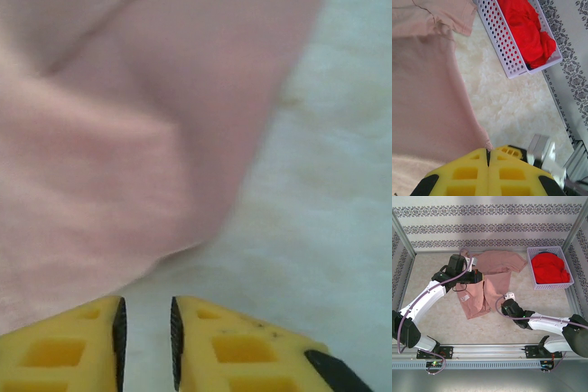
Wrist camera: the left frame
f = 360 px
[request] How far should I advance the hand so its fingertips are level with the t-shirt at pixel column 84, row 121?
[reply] 12 cm or so.
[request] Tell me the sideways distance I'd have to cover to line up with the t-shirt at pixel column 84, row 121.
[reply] 3 cm to the left or so.
